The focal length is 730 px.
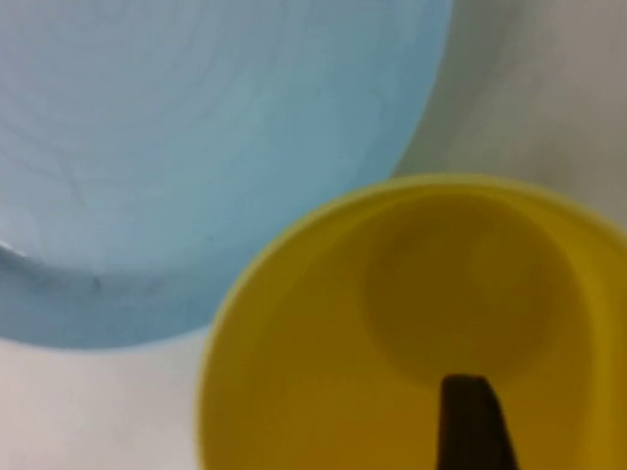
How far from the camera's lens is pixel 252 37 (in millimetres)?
214

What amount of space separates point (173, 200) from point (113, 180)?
20mm

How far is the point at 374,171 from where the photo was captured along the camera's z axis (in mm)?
210

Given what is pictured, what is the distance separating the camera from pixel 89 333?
0.756 ft

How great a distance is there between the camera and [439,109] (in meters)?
0.21

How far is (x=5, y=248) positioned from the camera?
0.802 ft

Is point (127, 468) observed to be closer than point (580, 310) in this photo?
No

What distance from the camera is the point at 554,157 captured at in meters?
0.20

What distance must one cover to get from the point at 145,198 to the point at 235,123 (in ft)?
0.13

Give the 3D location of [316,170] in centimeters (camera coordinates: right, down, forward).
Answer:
(0.1, -1.9, 21.6)

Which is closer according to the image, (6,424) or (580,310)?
(580,310)

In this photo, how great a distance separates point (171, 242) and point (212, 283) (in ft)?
0.06

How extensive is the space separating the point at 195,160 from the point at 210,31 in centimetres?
3.9

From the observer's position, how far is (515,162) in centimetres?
20.6

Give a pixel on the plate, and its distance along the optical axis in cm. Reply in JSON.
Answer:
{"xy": [193, 110], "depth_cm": 22.2}

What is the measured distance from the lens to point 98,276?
0.783ft

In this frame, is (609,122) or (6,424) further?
(6,424)

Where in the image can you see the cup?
(457, 340)

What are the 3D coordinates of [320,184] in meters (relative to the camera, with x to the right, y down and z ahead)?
(0.002, -0.015, 0.217)
